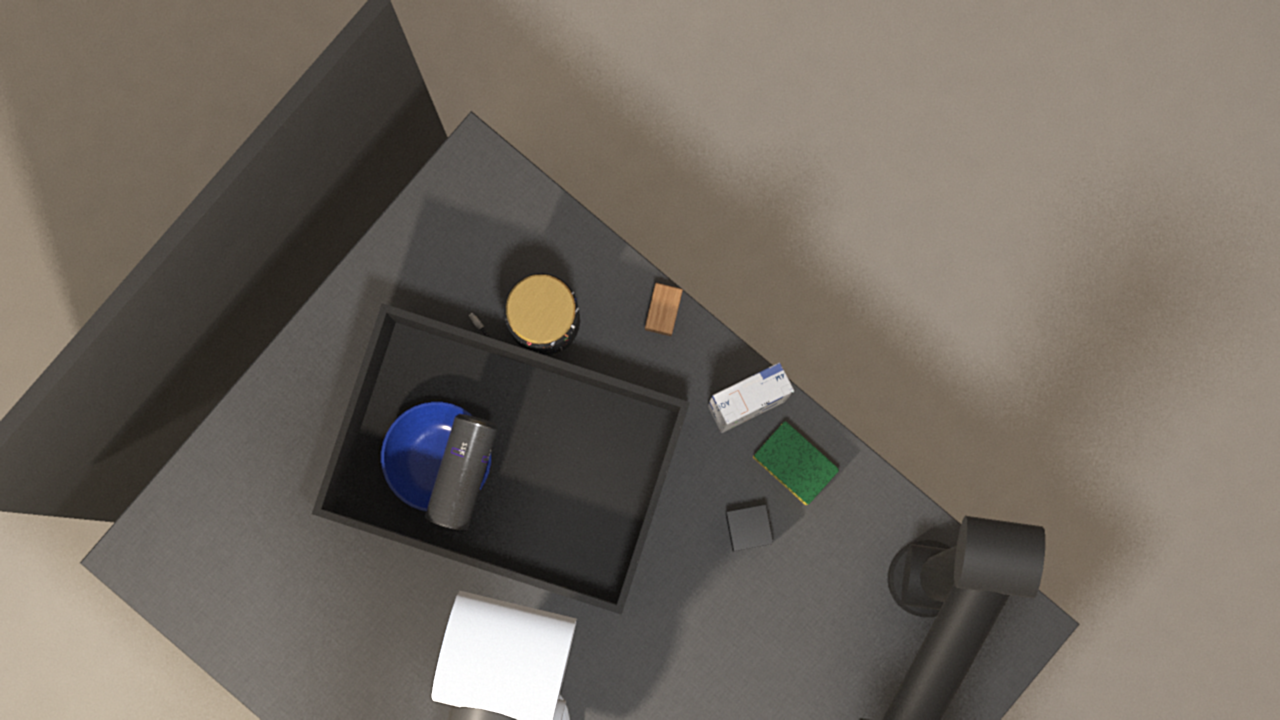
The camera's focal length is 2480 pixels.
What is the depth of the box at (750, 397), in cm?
283.9
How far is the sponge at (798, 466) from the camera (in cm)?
299.7
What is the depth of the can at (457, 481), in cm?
291.1
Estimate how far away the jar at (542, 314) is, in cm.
291.4
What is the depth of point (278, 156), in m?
2.883
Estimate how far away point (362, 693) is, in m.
2.996
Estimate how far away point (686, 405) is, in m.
2.907
